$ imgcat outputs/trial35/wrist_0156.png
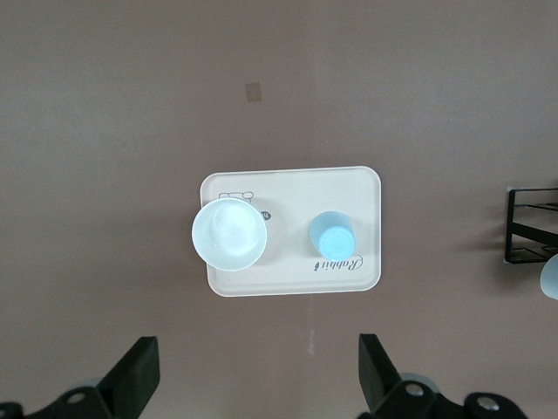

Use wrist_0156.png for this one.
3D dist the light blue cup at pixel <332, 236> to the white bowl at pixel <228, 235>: 0.183 m
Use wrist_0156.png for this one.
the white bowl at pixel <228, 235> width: 0.120 m
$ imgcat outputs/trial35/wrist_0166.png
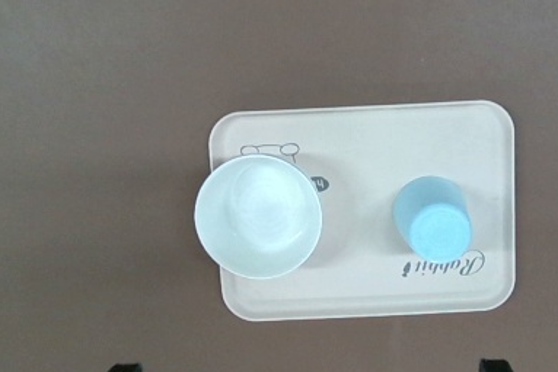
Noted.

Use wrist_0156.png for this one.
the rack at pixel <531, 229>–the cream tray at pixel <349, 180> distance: 0.293 m
